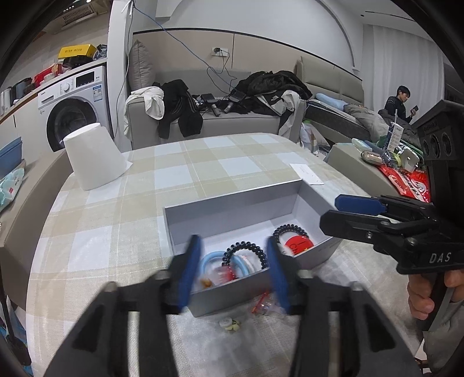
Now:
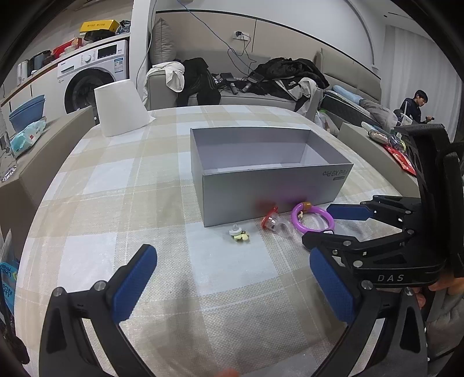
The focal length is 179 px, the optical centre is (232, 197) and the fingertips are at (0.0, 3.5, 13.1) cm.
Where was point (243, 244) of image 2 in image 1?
[235, 333]
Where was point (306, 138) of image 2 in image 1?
[297, 188]
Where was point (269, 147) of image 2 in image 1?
[256, 205]
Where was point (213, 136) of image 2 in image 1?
[189, 209]
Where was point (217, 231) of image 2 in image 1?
[207, 321]
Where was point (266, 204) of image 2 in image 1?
[257, 290]
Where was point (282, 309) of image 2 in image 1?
out of view
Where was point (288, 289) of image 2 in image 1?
[281, 367]
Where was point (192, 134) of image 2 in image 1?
[164, 212]
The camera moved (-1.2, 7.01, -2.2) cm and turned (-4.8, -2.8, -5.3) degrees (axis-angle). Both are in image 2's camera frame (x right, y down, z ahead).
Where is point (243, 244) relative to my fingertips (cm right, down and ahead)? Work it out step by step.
In image 1: (235, 333)
Lens distortion: too large to triangulate
Depth ≈ 16.4 cm
Right of the camera = (x - centre x) · depth / focal length = (243 - 232) · 16.4 / 179 = 1.0 cm
Down from the camera = (y - centre y) · depth / focal length = (244 - 197) · 16.4 / 179 = 4.3 cm
From the fingertips = (right, down, depth) - fingertips = (1.0, 4.3, 16.4) - (0.0, 3.5, 13.1) = (1.0, 0.8, 3.3) cm
Between the fingers? no
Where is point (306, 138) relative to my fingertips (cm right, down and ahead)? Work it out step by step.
In image 1: (297, 188)
Lens distortion: too large to triangulate
Depth ≈ 25.3 cm
Right of the camera ≈ 11.7 cm
Down from the camera ≈ -9.3 cm
From the fingertips = (right, down, depth) - fingertips = (11.7, -9.3, 25.3) - (0.0, 3.5, 13.1) = (11.7, -12.8, 12.2) cm
Between the fingers? no
